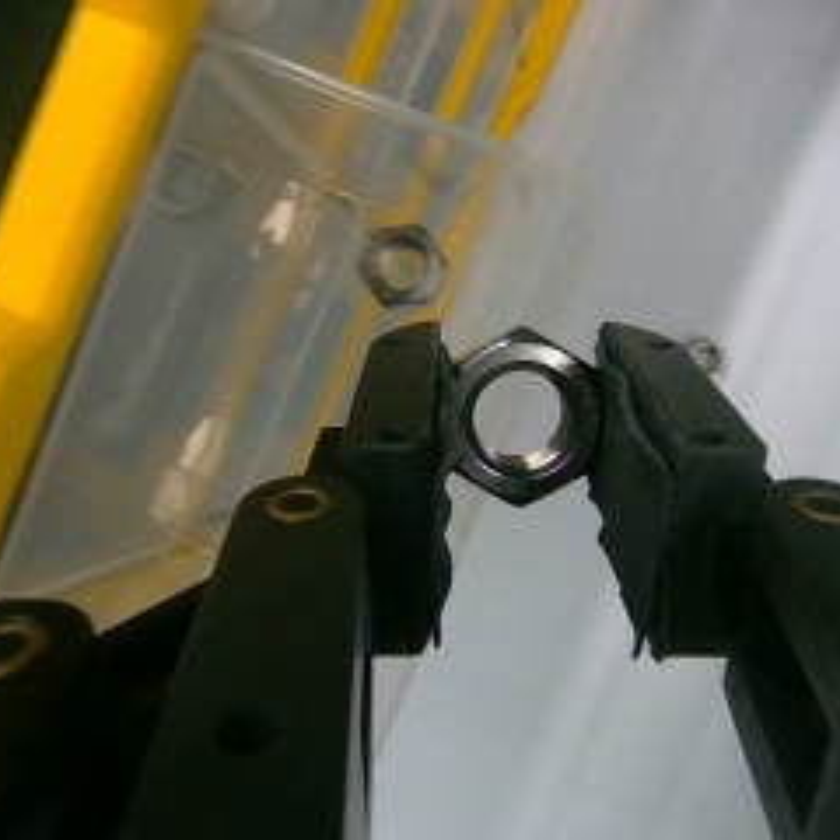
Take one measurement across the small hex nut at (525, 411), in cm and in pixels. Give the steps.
Real size ~ 2.3 cm
Edges: (486, 491), (558, 347)
Size in the image = sqrt((558 - 486)**2 + (491 - 347)**2) = 161 px
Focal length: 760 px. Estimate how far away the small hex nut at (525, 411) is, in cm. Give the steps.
Distance = focal length * real size / size in the image = 760 * 2.3 / 161 = 10.9 cm
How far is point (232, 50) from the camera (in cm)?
14.4
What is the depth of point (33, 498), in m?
0.15
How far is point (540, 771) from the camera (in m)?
0.42
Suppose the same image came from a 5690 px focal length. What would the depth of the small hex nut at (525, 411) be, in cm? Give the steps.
Distance = focal length * real size / size in the image = 5690 * 2.3 / 161 = 81.3 cm
